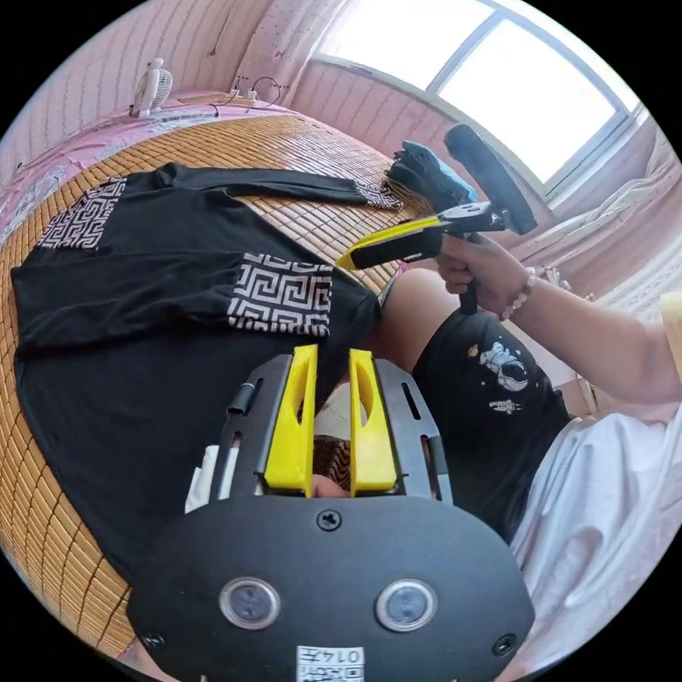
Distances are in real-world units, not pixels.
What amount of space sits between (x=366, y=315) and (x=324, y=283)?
74mm

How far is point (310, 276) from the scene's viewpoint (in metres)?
0.291

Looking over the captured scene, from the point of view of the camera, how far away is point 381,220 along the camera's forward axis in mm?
467

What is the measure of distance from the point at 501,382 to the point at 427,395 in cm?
10.0

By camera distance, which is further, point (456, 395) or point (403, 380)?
point (456, 395)

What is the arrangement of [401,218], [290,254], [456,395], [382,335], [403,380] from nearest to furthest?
[403,380] → [456,395] → [290,254] → [382,335] → [401,218]

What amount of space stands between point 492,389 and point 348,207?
1.453 feet

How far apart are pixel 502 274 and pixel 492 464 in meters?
0.199

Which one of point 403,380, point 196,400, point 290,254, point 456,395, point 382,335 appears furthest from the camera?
point 382,335

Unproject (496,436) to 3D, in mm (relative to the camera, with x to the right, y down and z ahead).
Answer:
(172, 104, 195)

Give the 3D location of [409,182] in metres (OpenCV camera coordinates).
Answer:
(0.203, -0.466, 0.538)

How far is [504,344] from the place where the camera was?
24.7 centimetres

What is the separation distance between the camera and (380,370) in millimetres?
102

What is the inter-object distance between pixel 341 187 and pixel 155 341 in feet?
1.679

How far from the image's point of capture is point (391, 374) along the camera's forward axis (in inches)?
3.94

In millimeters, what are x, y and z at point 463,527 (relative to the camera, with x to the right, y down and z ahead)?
(33, 48, 40)

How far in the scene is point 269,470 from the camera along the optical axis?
0.197 feet

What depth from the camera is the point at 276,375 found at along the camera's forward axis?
0.096m

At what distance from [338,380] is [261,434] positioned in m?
0.199

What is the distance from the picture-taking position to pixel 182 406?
179 millimetres

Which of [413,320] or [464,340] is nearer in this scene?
[464,340]

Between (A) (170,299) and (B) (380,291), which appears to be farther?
(B) (380,291)

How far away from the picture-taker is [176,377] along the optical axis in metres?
0.187
